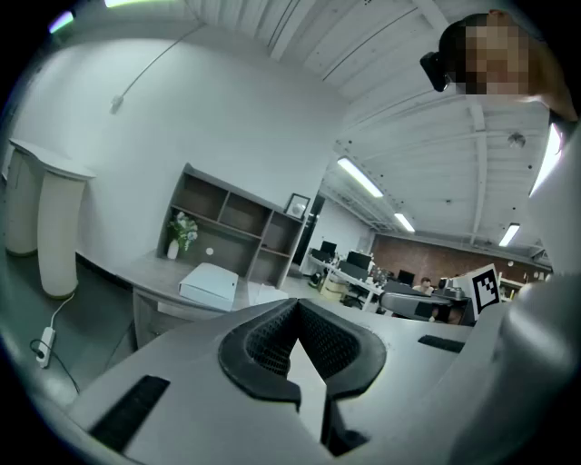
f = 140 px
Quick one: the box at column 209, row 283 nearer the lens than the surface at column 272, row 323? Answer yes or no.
No
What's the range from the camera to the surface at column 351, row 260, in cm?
288.9 cm
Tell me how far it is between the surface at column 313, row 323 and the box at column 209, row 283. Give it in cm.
67.5 cm
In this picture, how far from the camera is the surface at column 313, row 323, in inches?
3.5 in
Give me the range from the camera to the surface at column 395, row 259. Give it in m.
4.380 m
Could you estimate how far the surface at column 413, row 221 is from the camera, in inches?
133.5 in
